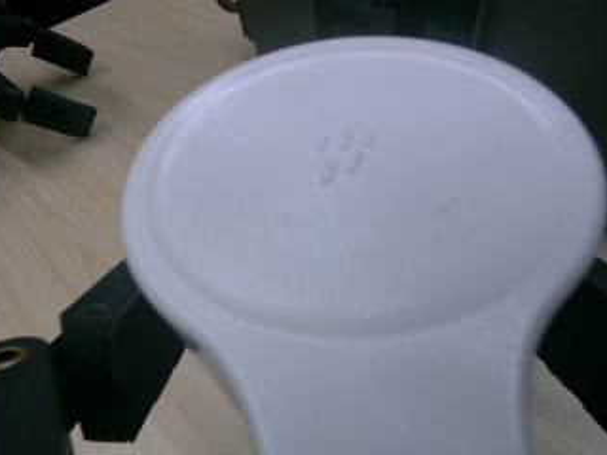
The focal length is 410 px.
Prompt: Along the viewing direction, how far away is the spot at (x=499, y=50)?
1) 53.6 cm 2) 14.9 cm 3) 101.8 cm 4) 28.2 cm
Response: 2

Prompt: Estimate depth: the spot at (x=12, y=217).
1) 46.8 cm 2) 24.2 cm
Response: 2

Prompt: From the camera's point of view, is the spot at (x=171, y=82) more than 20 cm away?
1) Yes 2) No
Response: 1

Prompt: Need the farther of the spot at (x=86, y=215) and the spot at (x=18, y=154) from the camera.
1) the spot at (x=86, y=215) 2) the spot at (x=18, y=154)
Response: 2

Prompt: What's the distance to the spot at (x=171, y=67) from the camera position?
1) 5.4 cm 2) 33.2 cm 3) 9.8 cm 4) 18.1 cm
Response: 2

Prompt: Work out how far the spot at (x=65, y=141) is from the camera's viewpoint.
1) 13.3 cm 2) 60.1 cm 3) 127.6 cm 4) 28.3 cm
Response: 4

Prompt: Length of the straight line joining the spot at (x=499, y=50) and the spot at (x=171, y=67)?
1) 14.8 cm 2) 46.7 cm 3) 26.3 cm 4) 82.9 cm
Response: 3

